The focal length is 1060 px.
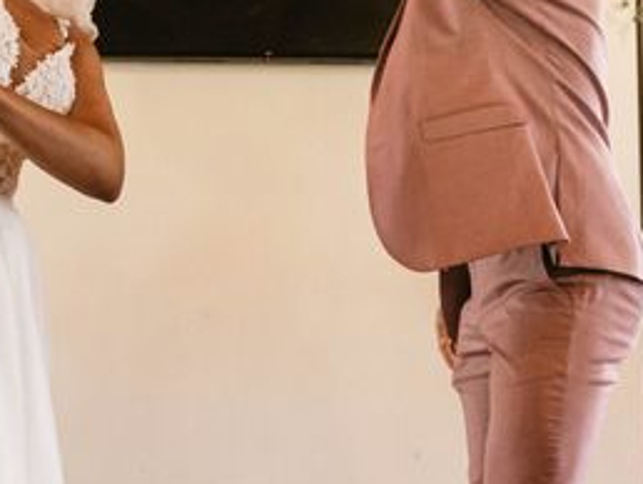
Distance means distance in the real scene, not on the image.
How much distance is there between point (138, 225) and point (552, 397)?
2.68 meters

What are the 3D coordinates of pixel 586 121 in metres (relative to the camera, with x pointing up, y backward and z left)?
(0.20, -1.83, -0.43)

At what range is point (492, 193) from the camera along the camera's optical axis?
1709 millimetres

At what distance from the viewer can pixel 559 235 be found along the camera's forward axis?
5.51 ft

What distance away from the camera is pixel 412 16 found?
6.04 ft

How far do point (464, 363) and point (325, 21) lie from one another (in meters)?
2.59

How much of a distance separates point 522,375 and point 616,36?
117 inches

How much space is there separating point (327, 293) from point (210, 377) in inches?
22.5

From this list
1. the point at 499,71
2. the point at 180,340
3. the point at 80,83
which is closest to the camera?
the point at 80,83

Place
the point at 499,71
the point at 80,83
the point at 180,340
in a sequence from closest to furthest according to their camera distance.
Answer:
1. the point at 80,83
2. the point at 499,71
3. the point at 180,340

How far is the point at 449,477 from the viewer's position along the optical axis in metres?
4.27

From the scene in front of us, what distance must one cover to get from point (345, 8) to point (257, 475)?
1881 mm

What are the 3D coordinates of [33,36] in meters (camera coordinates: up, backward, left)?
(0.28, -1.39, 0.39)

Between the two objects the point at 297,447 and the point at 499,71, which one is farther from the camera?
the point at 297,447

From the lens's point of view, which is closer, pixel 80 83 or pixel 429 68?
pixel 80 83

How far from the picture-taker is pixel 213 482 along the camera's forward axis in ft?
13.6

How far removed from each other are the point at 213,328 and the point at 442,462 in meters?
1.03

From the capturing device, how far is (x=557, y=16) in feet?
5.91

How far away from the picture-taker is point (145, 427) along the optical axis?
13.5 feet

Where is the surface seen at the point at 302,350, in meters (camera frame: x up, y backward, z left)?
(-0.43, -4.23, 0.08)

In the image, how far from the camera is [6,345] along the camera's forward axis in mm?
1203

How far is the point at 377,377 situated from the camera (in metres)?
4.26
